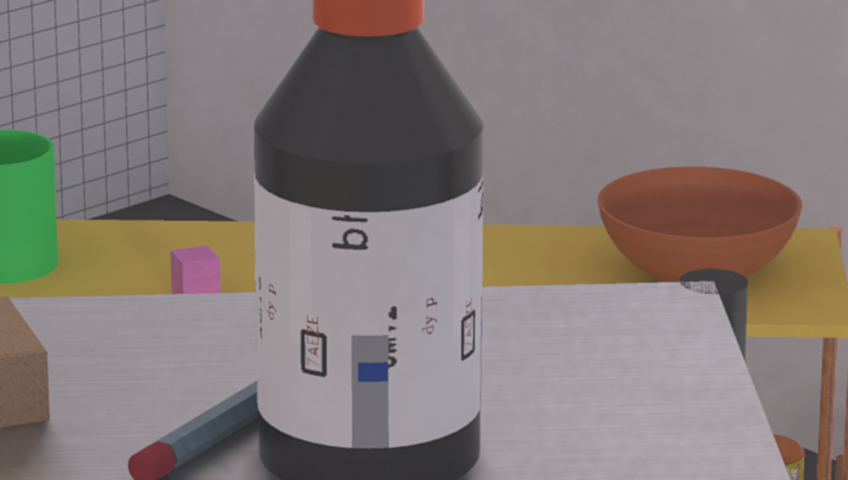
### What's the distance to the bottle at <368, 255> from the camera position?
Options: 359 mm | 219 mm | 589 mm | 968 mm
968 mm

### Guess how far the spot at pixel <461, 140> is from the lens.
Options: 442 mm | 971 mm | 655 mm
971 mm

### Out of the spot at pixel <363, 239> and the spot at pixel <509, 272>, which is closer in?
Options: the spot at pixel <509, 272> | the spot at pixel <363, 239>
the spot at pixel <363, 239>

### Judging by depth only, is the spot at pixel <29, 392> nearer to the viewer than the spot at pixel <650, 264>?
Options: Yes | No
Yes

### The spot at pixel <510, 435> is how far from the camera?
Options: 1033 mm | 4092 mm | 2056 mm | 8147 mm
1033 mm

